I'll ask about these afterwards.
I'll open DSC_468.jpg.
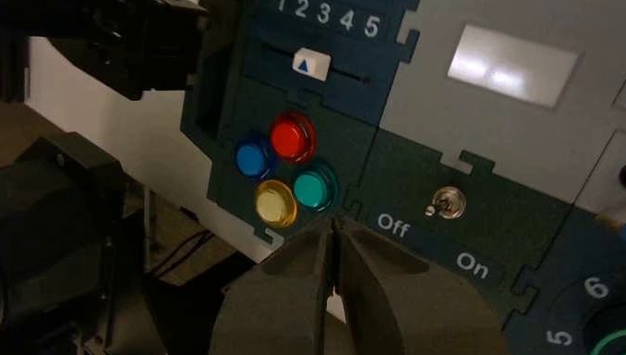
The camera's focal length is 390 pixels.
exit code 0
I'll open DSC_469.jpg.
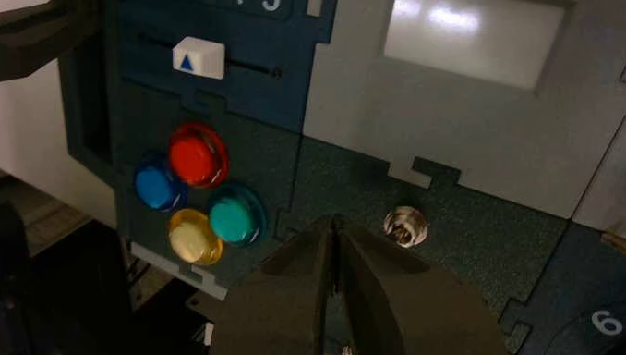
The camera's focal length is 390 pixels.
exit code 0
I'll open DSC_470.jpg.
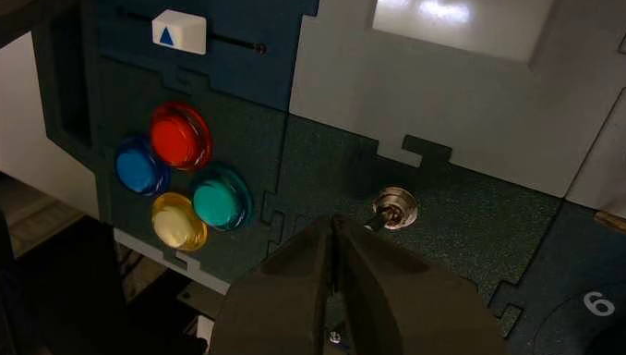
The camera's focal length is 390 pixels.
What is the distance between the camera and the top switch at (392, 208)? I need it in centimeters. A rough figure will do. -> 15 cm
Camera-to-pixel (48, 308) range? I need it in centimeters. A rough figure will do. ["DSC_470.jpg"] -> 29 cm
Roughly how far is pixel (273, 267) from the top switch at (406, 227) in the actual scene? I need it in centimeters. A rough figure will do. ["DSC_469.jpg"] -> 7 cm
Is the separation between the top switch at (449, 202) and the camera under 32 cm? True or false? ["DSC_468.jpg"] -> True
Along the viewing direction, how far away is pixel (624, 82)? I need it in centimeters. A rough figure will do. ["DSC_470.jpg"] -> 11 cm
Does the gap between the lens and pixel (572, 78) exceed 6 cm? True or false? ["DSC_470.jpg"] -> True
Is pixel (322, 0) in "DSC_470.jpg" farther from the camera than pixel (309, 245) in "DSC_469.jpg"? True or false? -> True
